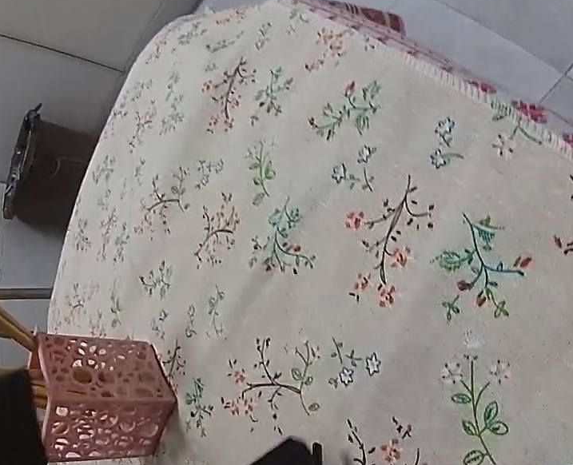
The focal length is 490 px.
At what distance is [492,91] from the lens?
0.20m

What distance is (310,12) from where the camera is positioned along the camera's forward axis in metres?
0.32

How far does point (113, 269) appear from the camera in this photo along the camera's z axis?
459 millimetres

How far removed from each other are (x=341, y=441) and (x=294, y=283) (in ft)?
0.29

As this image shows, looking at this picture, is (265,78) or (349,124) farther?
(265,78)

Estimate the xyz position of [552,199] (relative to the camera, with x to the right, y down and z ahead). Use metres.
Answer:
(0.098, -0.016, 0.165)

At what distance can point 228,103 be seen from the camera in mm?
367

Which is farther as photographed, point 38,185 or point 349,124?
point 38,185

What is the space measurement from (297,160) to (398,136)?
0.07m

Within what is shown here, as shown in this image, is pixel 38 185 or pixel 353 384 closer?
pixel 353 384

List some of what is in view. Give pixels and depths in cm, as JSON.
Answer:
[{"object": "tablecloth", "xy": [449, 288], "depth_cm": 19.3}, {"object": "table", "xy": [529, 145], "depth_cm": 17.8}]

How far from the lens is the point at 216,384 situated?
0.30 metres

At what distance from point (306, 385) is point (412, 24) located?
546mm

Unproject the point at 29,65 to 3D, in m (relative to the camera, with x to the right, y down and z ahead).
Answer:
(-0.654, -0.451, 1.080)

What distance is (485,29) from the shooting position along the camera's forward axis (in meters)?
0.53

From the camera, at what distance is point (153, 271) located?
15.97 inches

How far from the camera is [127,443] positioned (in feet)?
1.12

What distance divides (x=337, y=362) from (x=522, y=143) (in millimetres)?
133
